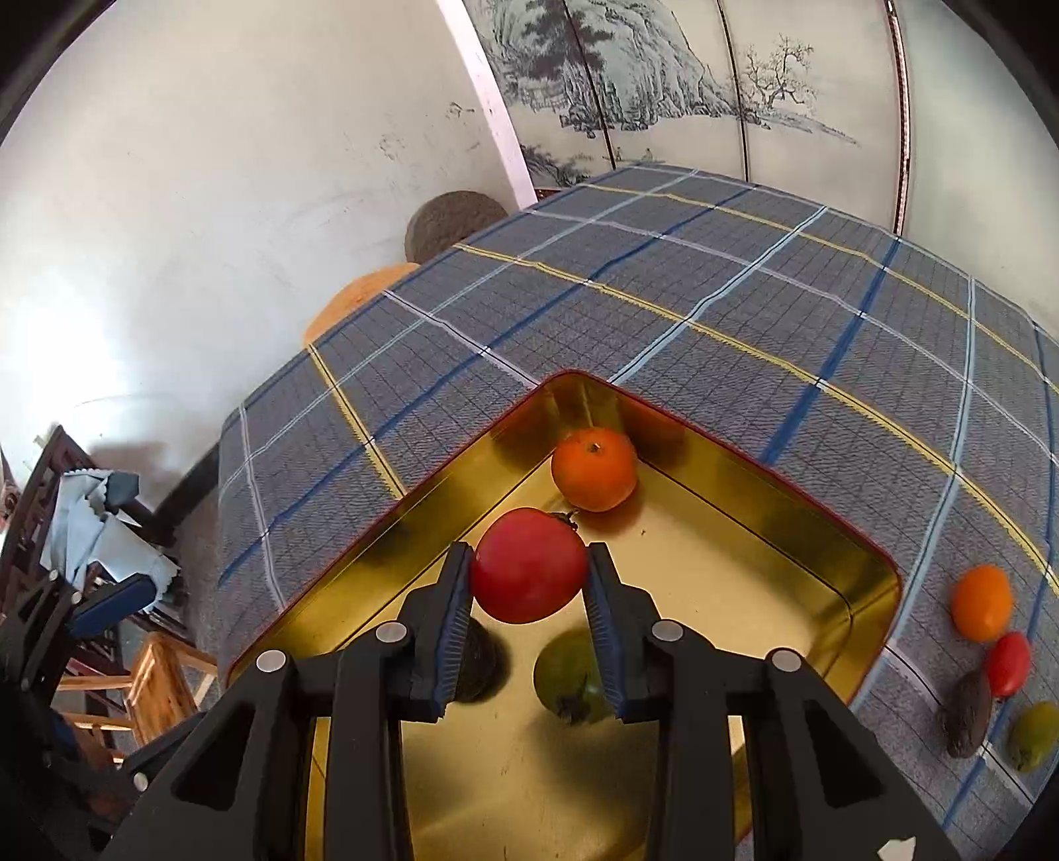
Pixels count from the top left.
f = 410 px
farther item, the orange fruit located at (x=594, y=464) vs the red tomato located at (x=531, y=563) ... The orange fruit.
depth of the green fruit located at (x=568, y=685) ... 5 inches.
d(the orange fruit located at (x=594, y=464), the red tomato located at (x=531, y=563)) ... 3 inches.
